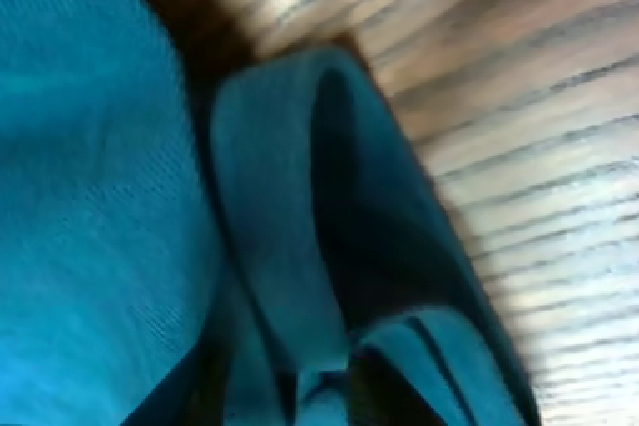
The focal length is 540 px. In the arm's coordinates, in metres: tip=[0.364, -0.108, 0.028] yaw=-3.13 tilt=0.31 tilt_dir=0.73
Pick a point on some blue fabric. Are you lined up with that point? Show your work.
Blue fabric: at (9, 253)
Spot straight below the gripper: (291, 342)
Error right in the image ≈ -0.072 m
Error up in the image ≈ -0.005 m (measured parallel to the ground, though from here the point appears above the landing spot)
Image right, in the arm's axes = (cos(yaw), sin(yaw)) = (cos(-3.13), sin(-3.13)) = (-1.000, -0.012)
Image up, in the arm's axes = (-sin(yaw), cos(yaw)) = (0.012, -1.000)
Move = error right * image right + error up * image up = -0.072 * (-1.000, -0.012) + (-0.005) * (0.012, -1.000) = (0.072, 0.006) m
New position = tip + move = (0.364, -0.108) + (0.072, 0.006) = (0.436, -0.102) m
Distance to move = sqrt(0.072^2 + 0.006^2) = 0.072 m
Lined up (within 0.02 m)? 0.072 >= 0.02, so no
